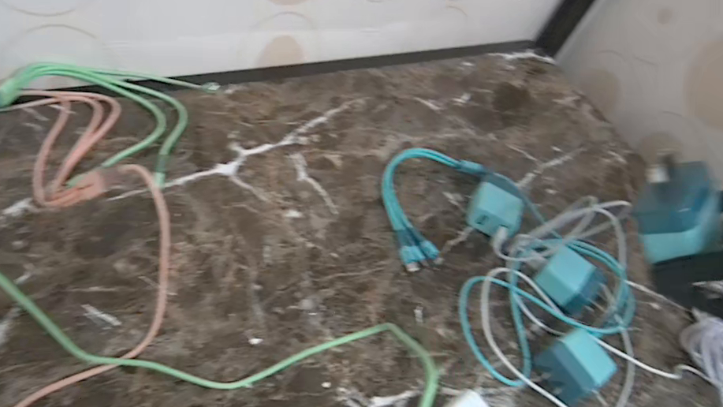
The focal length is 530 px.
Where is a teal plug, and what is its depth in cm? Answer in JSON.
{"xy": [574, 365], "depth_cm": 40.1}
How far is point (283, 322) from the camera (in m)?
0.38
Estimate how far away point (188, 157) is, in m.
0.44
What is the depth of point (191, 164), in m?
0.44
